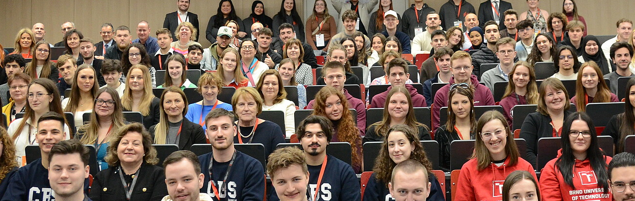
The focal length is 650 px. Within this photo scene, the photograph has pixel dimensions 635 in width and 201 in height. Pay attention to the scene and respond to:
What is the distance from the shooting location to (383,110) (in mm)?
4682

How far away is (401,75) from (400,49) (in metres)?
2.41

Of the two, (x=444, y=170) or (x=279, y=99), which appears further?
(x=279, y=99)

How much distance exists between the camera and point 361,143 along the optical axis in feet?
14.3

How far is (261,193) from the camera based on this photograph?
3.49 meters

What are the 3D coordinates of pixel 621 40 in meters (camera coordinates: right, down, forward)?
(3.37, -0.67, 6.96)

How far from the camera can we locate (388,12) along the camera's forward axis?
27.6 ft

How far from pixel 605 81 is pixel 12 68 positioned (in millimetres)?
5308

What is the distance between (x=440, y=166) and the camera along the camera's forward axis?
13.5 ft

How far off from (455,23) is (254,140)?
18.2ft

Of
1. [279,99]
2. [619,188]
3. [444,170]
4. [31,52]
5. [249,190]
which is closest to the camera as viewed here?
[619,188]

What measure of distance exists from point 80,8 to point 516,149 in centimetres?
898

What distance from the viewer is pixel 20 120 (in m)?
4.44

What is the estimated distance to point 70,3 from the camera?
1070 cm

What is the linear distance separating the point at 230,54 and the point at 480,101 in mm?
2271

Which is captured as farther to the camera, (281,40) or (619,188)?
(281,40)

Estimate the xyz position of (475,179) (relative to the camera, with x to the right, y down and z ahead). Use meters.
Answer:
(0.82, 0.41, 3.32)

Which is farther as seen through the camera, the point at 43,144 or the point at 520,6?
the point at 520,6

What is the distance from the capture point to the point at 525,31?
22.4 ft

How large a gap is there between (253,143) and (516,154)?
5.61 feet

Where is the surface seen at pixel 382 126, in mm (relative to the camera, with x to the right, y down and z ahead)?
(425, 170, 4167)

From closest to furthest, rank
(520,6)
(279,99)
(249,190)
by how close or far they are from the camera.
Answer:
(249,190)
(279,99)
(520,6)

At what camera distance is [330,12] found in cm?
1017
